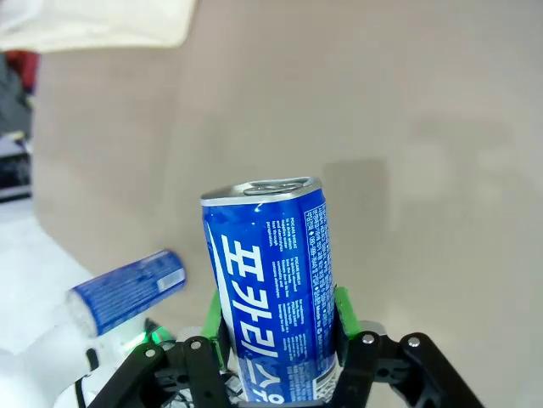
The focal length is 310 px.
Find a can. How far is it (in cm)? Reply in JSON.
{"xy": [266, 225], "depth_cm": 9.9}
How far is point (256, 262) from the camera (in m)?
0.101
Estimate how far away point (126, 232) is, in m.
0.375
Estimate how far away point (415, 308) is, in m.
0.237
